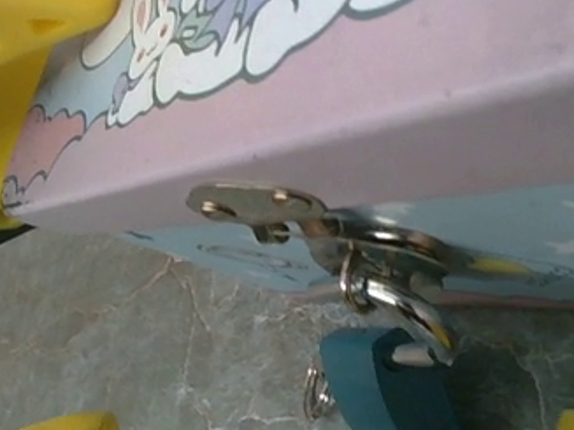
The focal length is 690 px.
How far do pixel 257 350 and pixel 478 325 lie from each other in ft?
0.238

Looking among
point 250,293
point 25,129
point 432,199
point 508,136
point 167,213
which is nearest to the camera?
point 508,136

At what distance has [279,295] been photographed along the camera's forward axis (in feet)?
0.611

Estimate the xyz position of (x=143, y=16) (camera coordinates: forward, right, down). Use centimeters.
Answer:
(11.3, -2.4, -3.3)

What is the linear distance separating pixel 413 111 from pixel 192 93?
41 mm

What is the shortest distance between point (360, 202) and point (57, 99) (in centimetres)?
8.4

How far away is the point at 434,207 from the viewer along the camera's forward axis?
3.00 inches

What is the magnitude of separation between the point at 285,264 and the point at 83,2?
59 millimetres

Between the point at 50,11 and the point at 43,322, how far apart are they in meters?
0.238

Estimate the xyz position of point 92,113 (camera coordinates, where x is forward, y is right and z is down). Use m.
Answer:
(0.117, -0.032, -0.017)

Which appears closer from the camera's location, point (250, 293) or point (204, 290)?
point (250, 293)

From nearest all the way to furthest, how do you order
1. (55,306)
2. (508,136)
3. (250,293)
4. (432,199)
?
1. (508,136)
2. (432,199)
3. (250,293)
4. (55,306)

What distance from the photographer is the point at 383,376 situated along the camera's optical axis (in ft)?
0.349

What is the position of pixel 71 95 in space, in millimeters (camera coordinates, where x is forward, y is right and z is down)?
(132, -41, -23)

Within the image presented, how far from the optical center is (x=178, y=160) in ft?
0.275

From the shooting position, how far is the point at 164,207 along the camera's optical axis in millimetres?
101

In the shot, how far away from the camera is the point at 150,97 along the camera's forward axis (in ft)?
0.321

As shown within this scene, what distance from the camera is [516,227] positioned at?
0.076 m

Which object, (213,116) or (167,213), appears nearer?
(213,116)

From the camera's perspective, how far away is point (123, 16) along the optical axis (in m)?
0.122

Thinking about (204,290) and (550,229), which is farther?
(204,290)

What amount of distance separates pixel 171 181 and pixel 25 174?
0.062m

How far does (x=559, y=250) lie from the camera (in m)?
0.081
